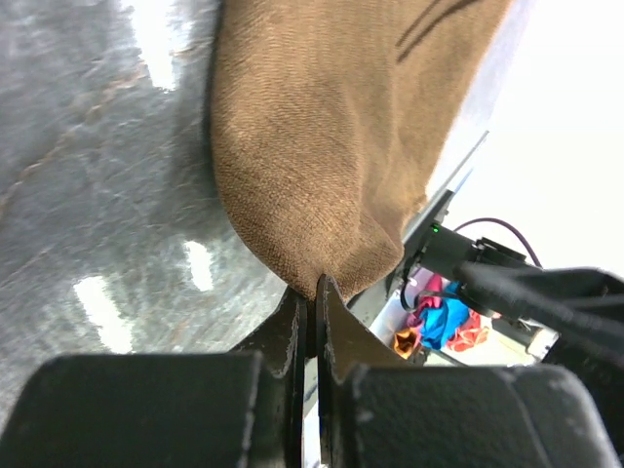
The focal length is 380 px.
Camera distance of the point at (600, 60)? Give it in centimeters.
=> ~54.4 cm
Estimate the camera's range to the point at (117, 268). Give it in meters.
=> ~0.109 m
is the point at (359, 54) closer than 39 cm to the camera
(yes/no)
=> Yes
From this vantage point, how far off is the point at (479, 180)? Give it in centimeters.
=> ~76.2 cm
